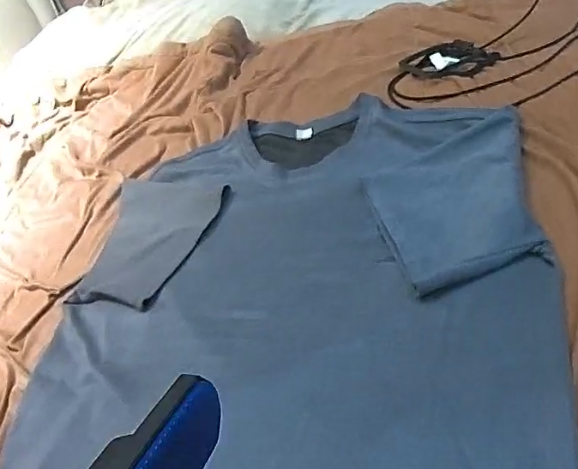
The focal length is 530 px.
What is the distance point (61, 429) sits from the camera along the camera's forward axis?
1.449 ft

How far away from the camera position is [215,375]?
428mm

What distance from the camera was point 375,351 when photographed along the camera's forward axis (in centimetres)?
38.5

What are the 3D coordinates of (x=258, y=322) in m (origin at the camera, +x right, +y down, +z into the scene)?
(-0.028, 0.075, 0.456)

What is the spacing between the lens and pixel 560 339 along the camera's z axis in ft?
1.110

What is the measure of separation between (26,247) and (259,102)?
16.12 inches

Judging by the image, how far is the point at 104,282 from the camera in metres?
0.577

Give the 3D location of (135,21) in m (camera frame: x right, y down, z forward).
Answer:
(-0.377, -0.475, 1.132)

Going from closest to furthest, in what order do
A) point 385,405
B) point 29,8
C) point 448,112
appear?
point 385,405 → point 448,112 → point 29,8

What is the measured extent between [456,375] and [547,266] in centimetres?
12.1

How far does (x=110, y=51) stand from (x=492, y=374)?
1.031 meters

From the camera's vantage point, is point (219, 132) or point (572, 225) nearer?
point (572, 225)

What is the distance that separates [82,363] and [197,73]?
55.7 centimetres

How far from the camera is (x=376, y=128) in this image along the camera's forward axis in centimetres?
59.3

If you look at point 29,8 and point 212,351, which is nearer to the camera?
point 212,351

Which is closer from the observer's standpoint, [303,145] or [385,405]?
[385,405]

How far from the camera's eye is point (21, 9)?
1.611 metres

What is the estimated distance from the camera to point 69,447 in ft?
1.391

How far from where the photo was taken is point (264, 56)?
0.865m

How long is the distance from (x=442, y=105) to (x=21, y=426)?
57.5cm

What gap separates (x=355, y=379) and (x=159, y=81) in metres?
0.711

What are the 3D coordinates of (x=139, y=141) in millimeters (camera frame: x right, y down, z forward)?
(-229, -133, 771)

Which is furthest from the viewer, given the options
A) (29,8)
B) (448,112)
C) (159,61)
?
(29,8)
